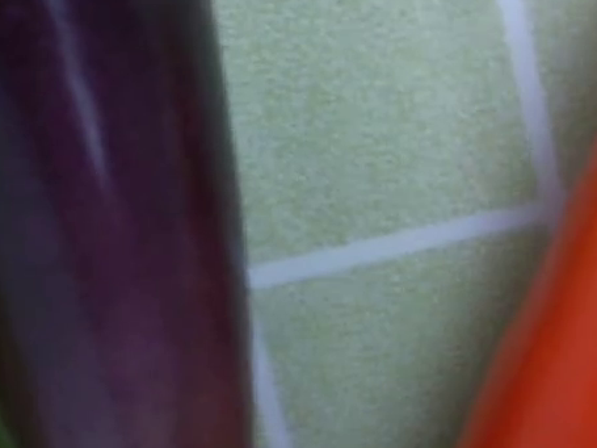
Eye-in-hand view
The estimated depth of pixel 5,84 from the camera is 0.10 m.
The estimated depth of pixel 113,162 from the camera is 0.10 m.
The estimated depth of pixel 361,308 from the camera is 0.14 m.
The estimated depth of pixel 375,255 from the camera is 0.14 m.
The estimated depth of pixel 495,114 from the camera is 0.13 m.
The estimated depth of pixel 273,193 from the camera is 0.14 m.
In camera coordinates, pixel 329,221 has a depth of 0.14 m.
Measured in 3D, the distance from pixel 329,221 to pixel 361,308 is 0.01 m.
